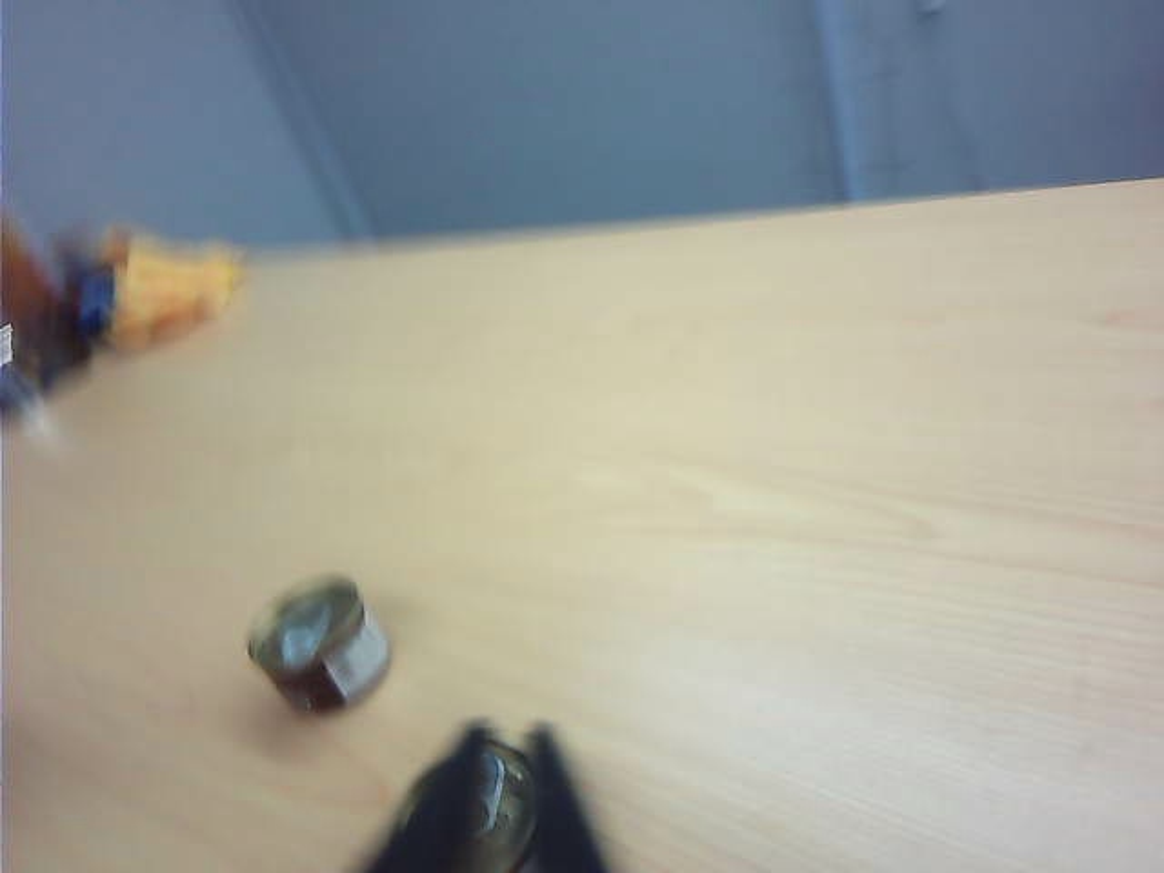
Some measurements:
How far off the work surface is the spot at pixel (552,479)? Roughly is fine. ~0.00 meters.
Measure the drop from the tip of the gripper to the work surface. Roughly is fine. ~0.20 meters.
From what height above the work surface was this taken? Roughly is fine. ~0.28 meters.
